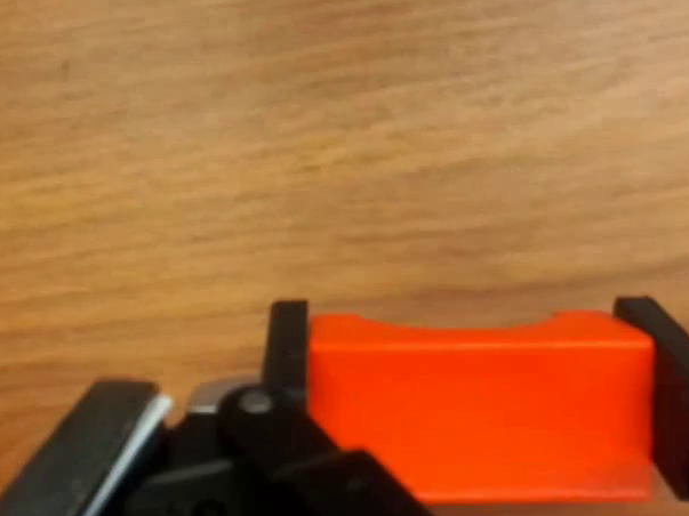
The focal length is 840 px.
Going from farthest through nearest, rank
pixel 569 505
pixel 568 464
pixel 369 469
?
pixel 569 505
pixel 568 464
pixel 369 469

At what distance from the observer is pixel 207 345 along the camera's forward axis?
19.2 cm

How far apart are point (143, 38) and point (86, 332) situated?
7.1 centimetres

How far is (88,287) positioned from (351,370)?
0.266 feet

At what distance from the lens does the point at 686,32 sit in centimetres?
18.8

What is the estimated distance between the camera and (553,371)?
14.4 centimetres

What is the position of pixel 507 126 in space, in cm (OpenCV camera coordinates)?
(3.7, -3.0, 18.9)

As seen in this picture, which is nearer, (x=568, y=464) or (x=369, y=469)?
(x=369, y=469)

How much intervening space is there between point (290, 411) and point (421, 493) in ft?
0.121

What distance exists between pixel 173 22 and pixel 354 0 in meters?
0.043

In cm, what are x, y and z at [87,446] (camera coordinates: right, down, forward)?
(-3.3, 2.5, 10.8)

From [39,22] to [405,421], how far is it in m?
0.131

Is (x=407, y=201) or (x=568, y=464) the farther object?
(x=407, y=201)

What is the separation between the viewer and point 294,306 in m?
0.156

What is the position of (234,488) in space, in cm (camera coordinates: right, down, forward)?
(-1.5, 3.2, 11.5)

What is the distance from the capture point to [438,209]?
0.623ft

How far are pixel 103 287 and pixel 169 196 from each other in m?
0.026

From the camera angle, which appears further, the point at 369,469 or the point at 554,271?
the point at 554,271

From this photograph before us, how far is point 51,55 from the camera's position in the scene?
19.8cm

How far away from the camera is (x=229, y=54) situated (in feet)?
0.640

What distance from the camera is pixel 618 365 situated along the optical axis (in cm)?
14.5

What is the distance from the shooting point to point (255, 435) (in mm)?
113

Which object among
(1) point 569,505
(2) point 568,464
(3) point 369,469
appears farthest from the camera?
(1) point 569,505
